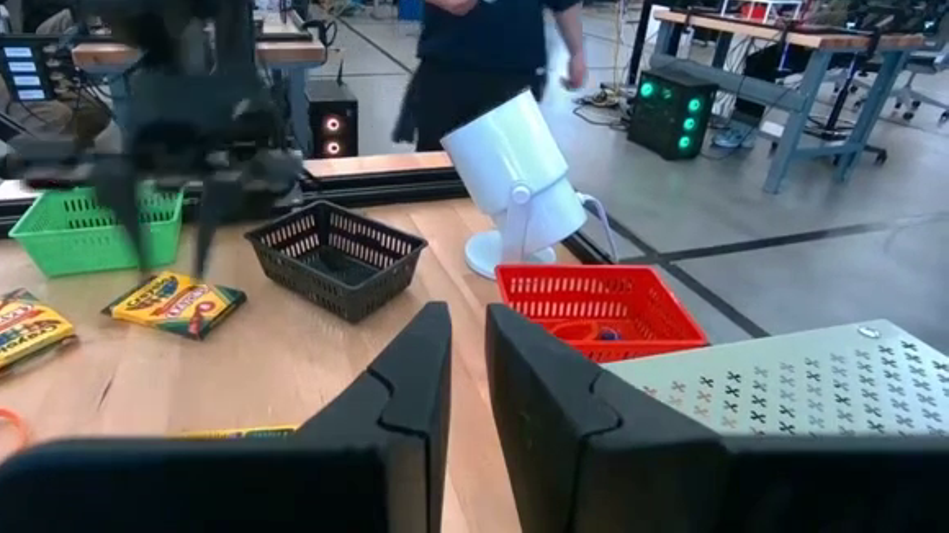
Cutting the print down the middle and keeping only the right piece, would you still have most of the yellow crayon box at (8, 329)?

No.

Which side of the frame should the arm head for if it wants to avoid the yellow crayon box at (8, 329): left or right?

Right.

